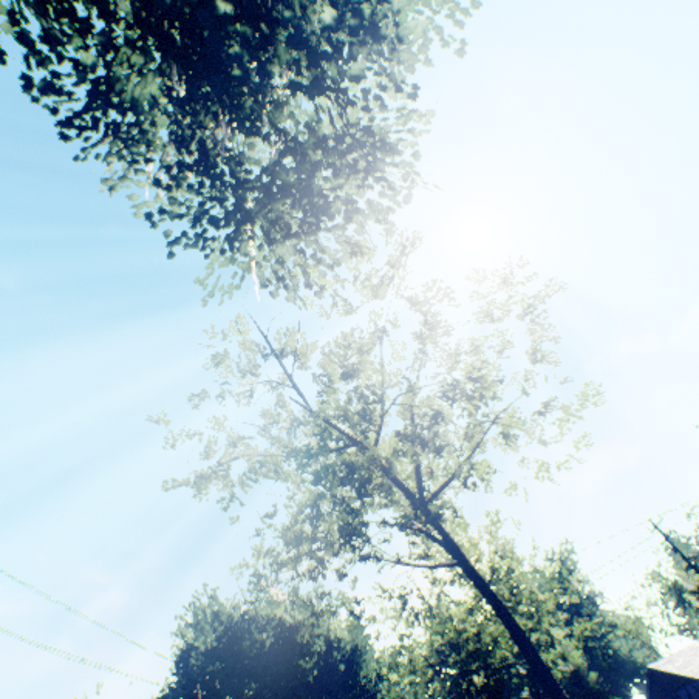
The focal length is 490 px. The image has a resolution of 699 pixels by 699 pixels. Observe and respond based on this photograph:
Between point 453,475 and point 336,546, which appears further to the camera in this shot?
point 336,546

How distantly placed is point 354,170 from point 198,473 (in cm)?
1239

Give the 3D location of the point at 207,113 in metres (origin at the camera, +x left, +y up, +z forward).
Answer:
(4.77, 7.79, 16.45)

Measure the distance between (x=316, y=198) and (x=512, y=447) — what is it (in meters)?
11.8

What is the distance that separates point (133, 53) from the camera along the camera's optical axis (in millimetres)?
17694

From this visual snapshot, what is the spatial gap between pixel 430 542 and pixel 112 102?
20.9m

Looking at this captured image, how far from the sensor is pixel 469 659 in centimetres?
4126

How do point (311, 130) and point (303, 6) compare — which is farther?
point (311, 130)

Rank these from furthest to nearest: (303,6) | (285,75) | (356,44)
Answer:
(285,75), (356,44), (303,6)

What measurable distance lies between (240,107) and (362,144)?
5.49 metres

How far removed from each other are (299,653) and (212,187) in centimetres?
5756

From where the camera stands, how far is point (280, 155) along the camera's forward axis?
16626 millimetres

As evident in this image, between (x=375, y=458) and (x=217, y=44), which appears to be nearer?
(x=217, y=44)

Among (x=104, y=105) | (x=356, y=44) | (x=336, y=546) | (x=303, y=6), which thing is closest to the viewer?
(x=303, y=6)

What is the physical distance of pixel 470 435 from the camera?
17.0 metres

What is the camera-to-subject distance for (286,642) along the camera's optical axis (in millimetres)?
55562

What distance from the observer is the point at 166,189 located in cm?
1382

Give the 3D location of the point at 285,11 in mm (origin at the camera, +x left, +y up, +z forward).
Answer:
(1603, 8073, 12114)

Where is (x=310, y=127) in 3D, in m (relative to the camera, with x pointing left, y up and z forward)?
(1.72, 9.04, 20.57)

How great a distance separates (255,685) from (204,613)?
8879mm

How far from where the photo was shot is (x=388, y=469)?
56.0 feet

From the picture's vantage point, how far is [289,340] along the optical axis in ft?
61.7

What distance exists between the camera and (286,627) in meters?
61.8
